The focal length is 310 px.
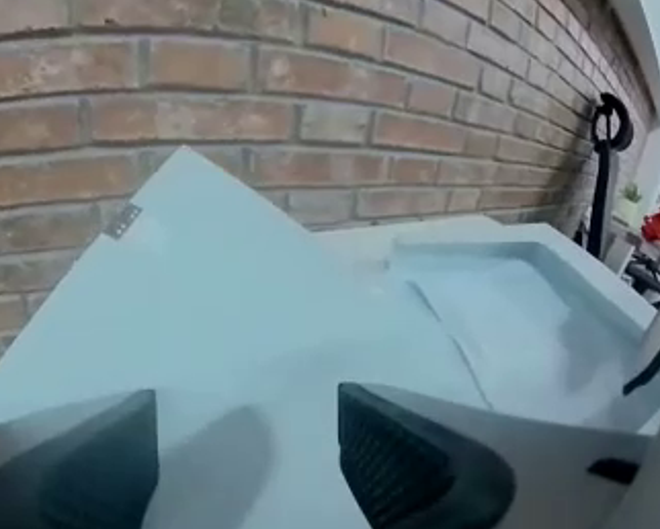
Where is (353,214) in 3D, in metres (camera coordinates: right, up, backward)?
(0.038, 0.079, -0.492)

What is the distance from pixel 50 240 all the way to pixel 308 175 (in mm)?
338

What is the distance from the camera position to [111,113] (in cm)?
23.5

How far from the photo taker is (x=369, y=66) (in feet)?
1.221

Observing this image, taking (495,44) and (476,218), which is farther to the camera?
(476,218)

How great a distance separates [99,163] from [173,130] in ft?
0.290

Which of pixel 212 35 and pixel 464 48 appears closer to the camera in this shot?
pixel 212 35

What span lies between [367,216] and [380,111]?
0.547ft

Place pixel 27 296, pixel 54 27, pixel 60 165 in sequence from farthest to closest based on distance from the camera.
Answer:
pixel 27 296 > pixel 60 165 > pixel 54 27

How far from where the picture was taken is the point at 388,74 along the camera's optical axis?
39.4 centimetres

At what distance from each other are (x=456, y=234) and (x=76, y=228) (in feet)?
1.990

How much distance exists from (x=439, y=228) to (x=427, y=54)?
0.304 m

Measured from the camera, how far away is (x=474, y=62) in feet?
1.548

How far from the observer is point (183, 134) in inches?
11.40

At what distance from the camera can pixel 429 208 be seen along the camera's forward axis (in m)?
0.595

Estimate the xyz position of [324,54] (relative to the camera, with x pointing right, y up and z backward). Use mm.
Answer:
(5, 252, -330)

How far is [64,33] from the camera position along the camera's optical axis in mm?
170

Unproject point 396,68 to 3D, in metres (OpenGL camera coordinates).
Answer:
(0.105, 0.271, -0.396)

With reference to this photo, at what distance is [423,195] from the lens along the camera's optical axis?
567 mm

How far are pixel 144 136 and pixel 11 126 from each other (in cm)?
14.1

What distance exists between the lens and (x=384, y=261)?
1.427 feet

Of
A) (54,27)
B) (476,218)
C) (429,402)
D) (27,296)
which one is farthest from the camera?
(476,218)

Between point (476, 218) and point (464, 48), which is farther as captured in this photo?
point (476, 218)
